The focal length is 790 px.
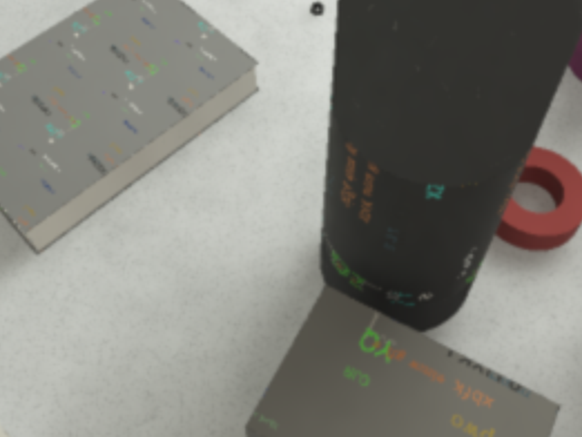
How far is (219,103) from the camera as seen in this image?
0.511 m

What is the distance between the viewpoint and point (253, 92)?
1.744 ft

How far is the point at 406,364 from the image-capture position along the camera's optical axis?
1.197 feet

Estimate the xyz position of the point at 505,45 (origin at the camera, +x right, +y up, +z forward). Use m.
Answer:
(0.067, 0.054, 0.247)

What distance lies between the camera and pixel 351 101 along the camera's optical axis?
304 mm

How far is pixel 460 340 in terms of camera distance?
451 mm

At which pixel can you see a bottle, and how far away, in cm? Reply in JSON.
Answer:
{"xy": [456, 30], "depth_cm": 24.5}

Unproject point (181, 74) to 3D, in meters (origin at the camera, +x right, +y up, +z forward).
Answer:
(-0.071, 0.093, 0.504)

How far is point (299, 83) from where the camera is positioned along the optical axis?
53.7 centimetres

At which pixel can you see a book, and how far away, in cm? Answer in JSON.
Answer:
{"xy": [90, 105], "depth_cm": 49.1}

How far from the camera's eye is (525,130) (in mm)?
297

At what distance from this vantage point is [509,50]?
0.248 metres
